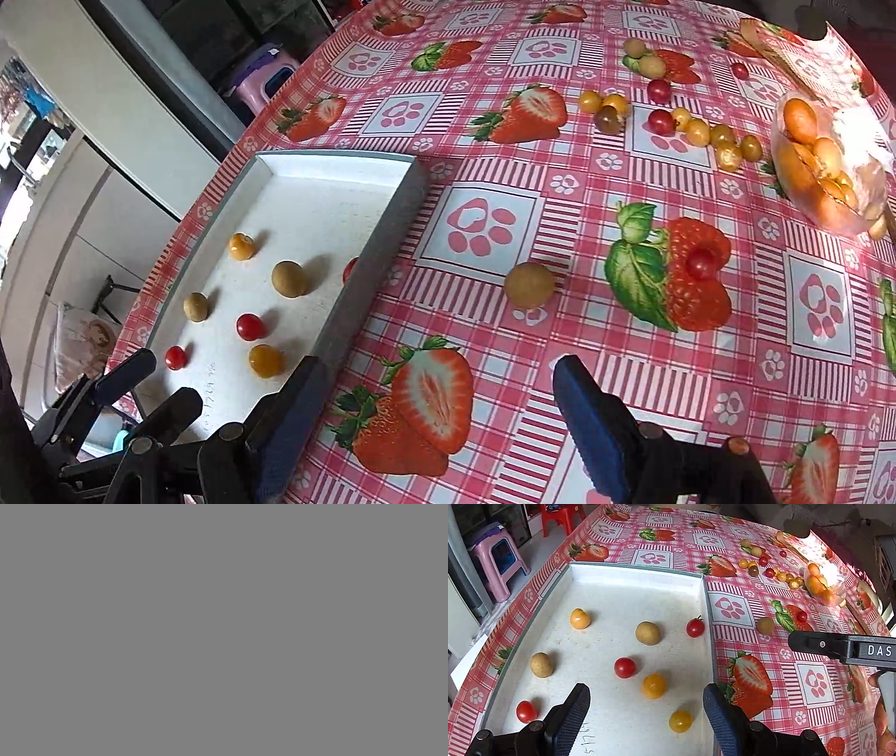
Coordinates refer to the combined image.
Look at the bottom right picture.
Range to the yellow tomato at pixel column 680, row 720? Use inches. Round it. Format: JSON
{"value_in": 6}

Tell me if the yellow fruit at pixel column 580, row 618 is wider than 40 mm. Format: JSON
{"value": false}

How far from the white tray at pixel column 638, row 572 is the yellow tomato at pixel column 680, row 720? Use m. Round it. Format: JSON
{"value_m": 0.21}

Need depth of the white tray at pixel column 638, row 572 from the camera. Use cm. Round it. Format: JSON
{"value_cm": 29}

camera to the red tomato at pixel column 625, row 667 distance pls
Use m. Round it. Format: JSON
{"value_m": 0.19}

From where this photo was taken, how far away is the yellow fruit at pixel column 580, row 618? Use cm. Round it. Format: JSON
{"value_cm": 23}

